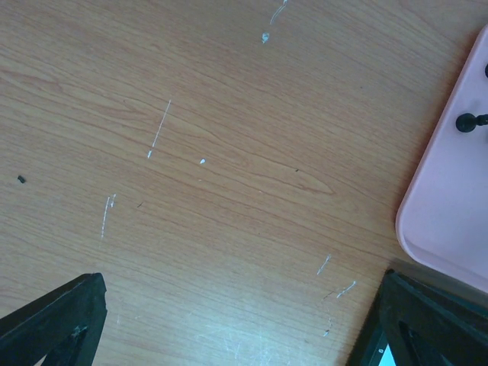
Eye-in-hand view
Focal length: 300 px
Operator: How far sideways must you move the gripper to be aligned with the pink tray near [443, 213] in centimetres?
Robot: 17.1 cm to the right
